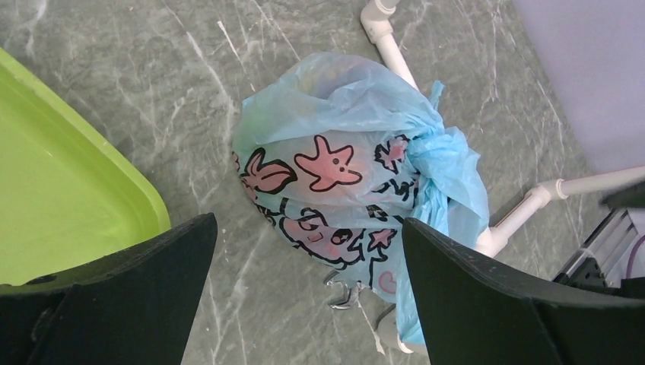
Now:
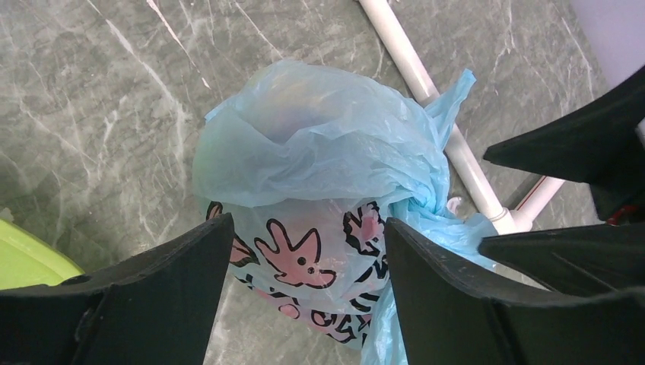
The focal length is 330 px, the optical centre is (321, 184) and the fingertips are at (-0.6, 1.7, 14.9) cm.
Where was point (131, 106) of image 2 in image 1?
[195, 96]
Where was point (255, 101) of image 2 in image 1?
[298, 78]
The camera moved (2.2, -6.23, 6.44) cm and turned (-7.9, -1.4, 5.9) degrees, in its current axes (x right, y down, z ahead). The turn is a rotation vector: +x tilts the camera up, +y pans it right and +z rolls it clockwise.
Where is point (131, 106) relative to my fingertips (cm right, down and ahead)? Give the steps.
In image 1: (195, 96)
Lens distortion: small
With the camera's turn undone = (195, 96) rotated by (7.9, 1.4, -5.9) degrees = (188, 60)
Disparity in x = 188 - 131 = 57 px
Pixels from centre = 188 - 321 = -133 px
Depth = (focal length × move right - pixels from centre × move ahead) / disparity = (330 × 2.2 - (-133) × 6.44) / 57 = (726 - (-856.52)) / 57 = 1582.52 / 57 = 27.8 cm
Right of the camera ≈ -16.3 cm
Down from the camera ≈ -6.6 cm
Offset = (right, down, depth) - fingertips = (-16.3, -6.6, 27.8) - (-0.6, 1.7, 14.9) = (-15.7, -8.3, 12.9) cm
Is that point where the fingertips would close? no
